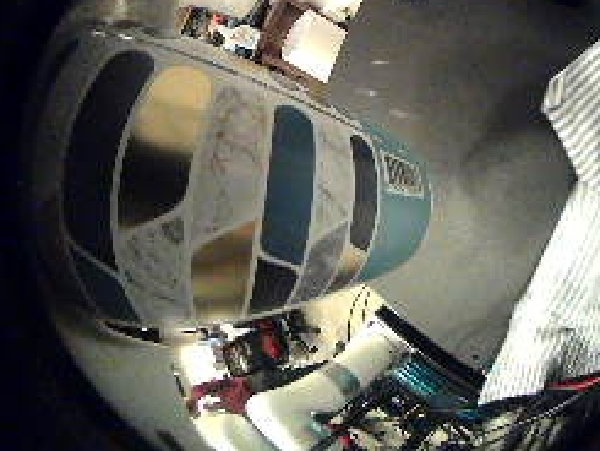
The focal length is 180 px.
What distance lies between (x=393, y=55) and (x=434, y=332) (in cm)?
47.5

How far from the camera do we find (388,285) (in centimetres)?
28.7

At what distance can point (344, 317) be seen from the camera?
121.8 cm

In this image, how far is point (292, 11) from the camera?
567mm

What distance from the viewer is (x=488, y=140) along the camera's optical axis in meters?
0.12

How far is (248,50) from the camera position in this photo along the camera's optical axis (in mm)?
770

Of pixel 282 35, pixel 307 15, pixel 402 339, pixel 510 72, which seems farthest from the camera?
pixel 282 35

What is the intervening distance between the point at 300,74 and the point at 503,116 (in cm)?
108.5

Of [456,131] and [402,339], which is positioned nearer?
[456,131]

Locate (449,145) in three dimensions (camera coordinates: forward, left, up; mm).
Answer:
(168, -189, 95)

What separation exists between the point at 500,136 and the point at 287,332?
222.1cm

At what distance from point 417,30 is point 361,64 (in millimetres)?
135

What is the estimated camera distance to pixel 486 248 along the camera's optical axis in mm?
152

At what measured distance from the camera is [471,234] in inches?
6.55

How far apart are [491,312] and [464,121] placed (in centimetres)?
26.0

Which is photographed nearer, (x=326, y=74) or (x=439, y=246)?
(x=439, y=246)

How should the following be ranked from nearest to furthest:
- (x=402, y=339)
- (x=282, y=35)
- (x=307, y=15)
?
(x=402, y=339), (x=307, y=15), (x=282, y=35)

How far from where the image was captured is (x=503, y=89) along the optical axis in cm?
8.4

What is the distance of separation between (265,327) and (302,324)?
372 millimetres

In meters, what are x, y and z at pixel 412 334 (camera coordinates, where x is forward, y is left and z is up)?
(0.340, -0.222, -0.259)

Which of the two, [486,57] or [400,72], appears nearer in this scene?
[486,57]

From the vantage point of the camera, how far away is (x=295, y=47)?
0.60m

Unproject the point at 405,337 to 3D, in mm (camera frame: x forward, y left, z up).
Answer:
(338, -202, -258)
